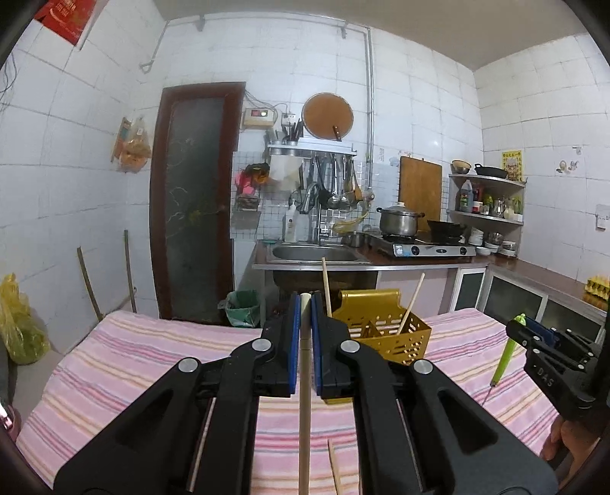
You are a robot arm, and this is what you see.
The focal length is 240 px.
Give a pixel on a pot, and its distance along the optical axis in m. (398,221), 1.3 meters
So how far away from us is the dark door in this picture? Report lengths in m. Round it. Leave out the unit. 1.5
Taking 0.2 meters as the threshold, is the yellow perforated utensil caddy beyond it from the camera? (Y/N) Y
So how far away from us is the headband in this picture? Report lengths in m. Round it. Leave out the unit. no headband in view
